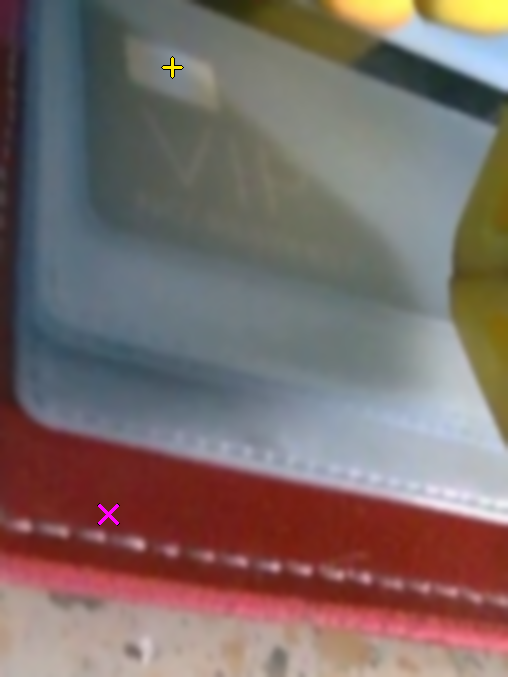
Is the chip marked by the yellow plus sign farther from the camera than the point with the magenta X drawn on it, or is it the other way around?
chip marked by the yellow plus sign

